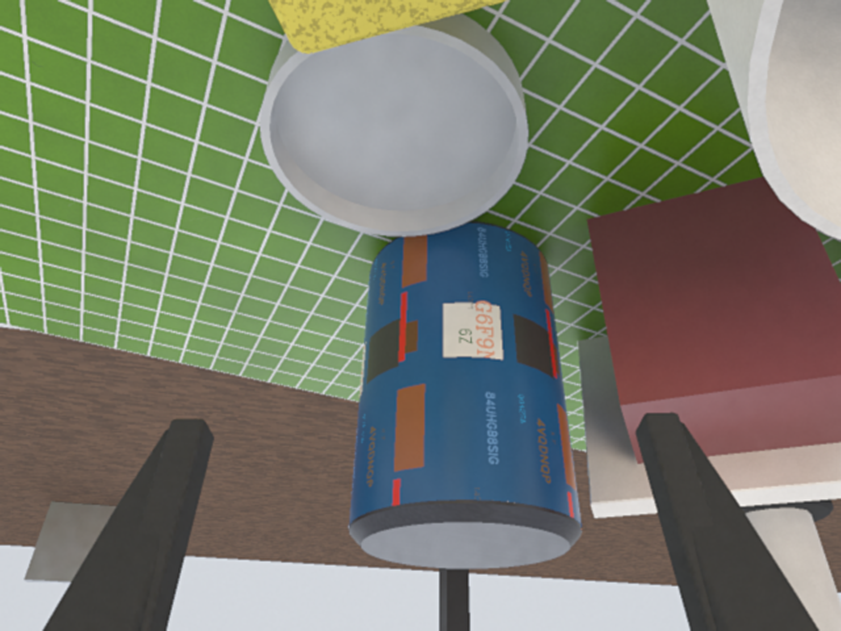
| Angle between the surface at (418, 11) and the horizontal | 1 degree |
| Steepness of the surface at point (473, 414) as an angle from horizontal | 90 degrees |
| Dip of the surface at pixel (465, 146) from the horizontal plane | 0 degrees |
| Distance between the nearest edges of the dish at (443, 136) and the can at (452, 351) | 0.4cm |
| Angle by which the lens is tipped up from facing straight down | 57 degrees |
